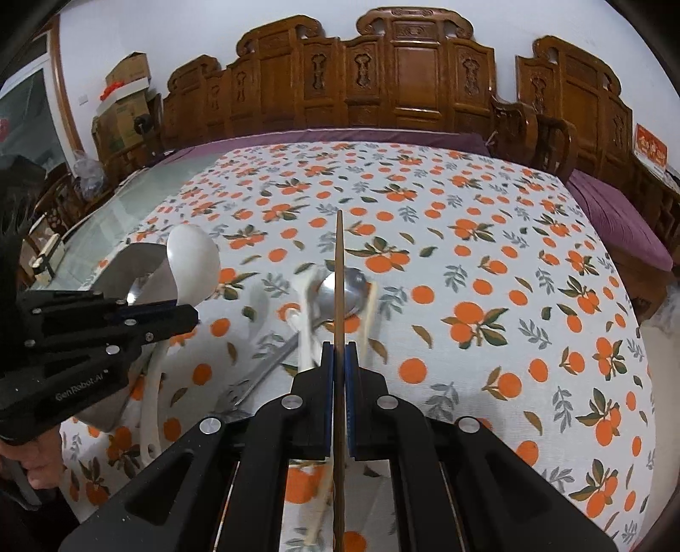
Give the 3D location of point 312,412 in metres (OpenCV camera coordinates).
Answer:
(-0.009, 0.040, 0.077)

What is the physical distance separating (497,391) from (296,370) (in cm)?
15.4

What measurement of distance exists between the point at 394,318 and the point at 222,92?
5.471 ft

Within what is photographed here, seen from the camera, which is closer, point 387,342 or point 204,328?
point 387,342

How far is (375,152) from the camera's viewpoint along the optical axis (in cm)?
47.9

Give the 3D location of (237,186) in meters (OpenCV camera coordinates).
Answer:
(-0.189, -0.187, 0.437)

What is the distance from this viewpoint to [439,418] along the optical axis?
152 mm

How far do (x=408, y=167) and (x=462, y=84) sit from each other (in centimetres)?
84.1

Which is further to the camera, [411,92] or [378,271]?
[411,92]

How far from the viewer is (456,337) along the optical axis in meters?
0.193

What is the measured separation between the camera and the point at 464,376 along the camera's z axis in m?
0.170

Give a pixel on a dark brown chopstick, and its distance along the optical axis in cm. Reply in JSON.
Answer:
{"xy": [339, 289], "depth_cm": 14.1}

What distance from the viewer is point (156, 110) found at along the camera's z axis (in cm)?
130.7

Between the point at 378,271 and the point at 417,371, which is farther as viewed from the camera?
the point at 378,271

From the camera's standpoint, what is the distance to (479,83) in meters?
0.734

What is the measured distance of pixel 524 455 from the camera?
0.118 metres

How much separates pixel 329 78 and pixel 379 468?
1.371 meters

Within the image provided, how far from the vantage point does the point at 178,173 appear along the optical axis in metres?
0.606
